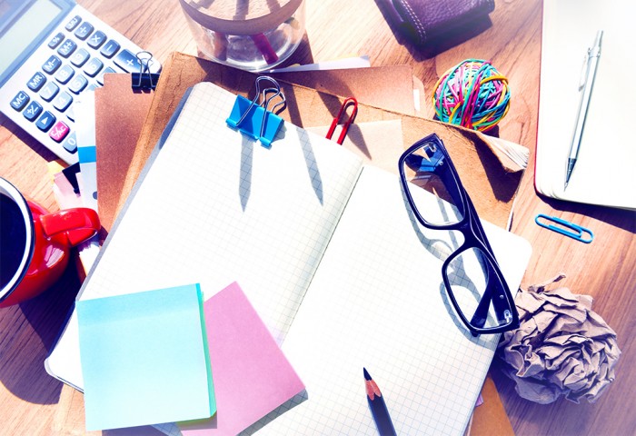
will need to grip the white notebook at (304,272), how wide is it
27.4 cm
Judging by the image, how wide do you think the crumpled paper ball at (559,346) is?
9.4 cm
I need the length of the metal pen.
12.6 cm
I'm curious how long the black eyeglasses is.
14.7 cm
